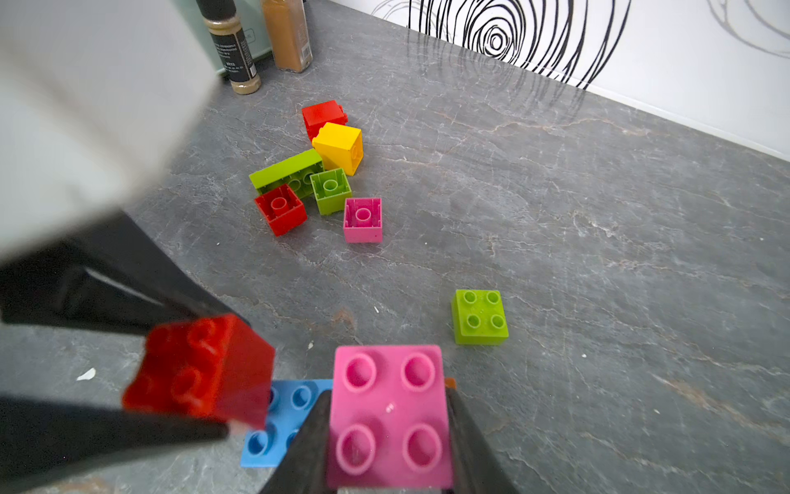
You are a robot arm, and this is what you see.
What's the distance between the pink brick at x=388, y=415 and the lime brick at x=330, y=182? (in m) 0.211
To grasp the lime brick at x=330, y=182, what opening width is needed? (in m) 0.033
Guess how far the lime brick at x=330, y=182 is from the lens. (in m) 0.253
Looking at this photo, is the green brick at x=478, y=311 or the pink brick at x=388, y=415 farther from where the picture was taken? green brick
